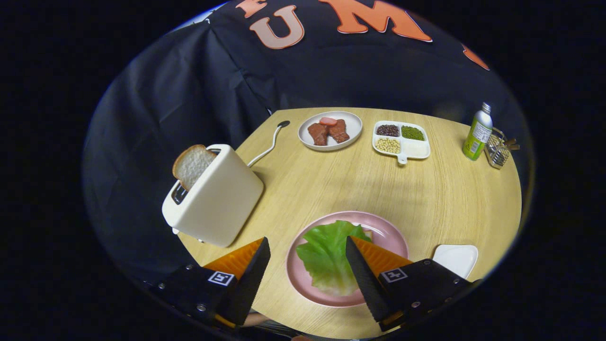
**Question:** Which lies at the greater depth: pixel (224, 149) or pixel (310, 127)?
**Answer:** Pixel (310, 127)

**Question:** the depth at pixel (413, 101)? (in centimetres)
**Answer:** Around 44.2cm

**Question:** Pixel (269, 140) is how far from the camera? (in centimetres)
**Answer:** Around 57.5cm

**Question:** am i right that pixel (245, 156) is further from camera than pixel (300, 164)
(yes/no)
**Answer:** Yes

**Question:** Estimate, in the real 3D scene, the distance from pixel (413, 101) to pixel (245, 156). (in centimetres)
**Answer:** Around 72.0cm

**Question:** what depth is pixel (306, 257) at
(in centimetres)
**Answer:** Around 22.6cm

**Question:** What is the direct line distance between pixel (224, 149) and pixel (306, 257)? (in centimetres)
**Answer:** Around 28.2cm

